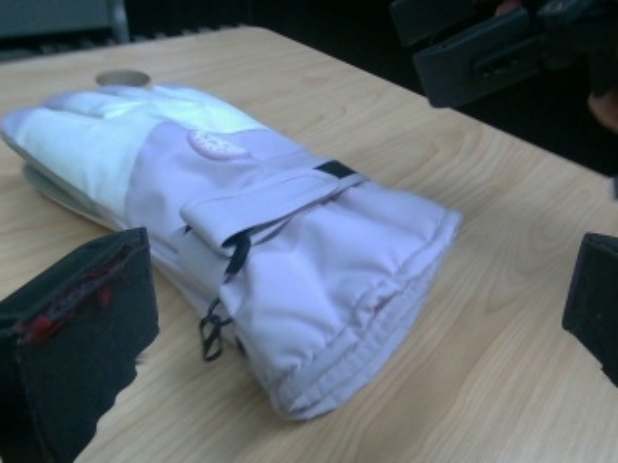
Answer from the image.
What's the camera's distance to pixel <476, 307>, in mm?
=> 238 millimeters
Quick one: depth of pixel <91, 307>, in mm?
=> 67 millimeters
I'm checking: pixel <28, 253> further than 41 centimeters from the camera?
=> no
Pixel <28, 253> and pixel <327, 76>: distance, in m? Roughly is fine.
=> 0.36 meters
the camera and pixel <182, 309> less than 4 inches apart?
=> no
